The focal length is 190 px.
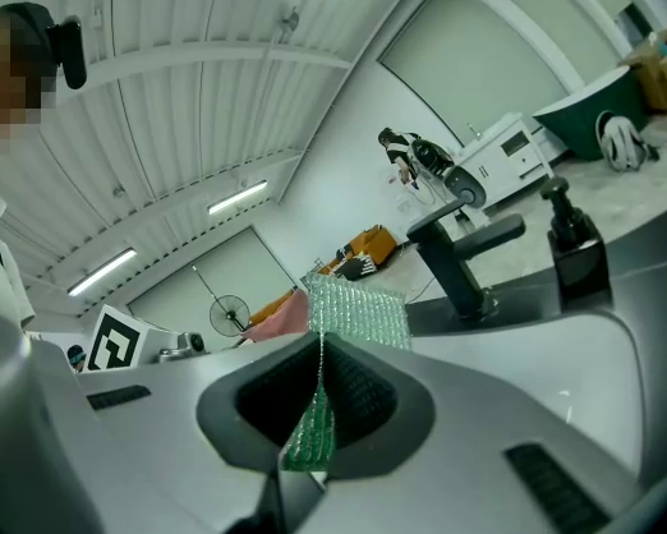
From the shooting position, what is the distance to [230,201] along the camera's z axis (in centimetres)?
262.0

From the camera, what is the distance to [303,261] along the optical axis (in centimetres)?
470.1

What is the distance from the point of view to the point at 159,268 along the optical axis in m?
3.101

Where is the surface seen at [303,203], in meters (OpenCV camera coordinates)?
(-0.686, -1.448, 4.212)

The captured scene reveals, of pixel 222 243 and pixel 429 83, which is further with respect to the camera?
pixel 222 243

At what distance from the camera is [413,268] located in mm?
2428

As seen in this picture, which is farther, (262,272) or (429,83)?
(262,272)

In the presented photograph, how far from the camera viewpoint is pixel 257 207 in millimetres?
4420

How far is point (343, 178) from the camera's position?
323.3 cm

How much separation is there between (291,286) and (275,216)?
5.930 feet

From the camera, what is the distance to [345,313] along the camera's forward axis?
0.136m

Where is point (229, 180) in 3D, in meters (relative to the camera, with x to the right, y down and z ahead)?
(-1.549, -1.259, 2.442)

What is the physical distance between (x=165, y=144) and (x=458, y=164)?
3.102 meters

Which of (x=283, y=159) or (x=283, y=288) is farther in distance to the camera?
(x=283, y=288)

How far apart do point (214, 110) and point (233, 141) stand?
619 millimetres

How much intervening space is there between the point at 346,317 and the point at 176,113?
225.4 centimetres

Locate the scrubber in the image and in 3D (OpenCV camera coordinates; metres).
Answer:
(358, 308), at (0.018, 0.030, 0.139)

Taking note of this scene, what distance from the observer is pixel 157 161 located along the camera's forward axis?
4.592ft
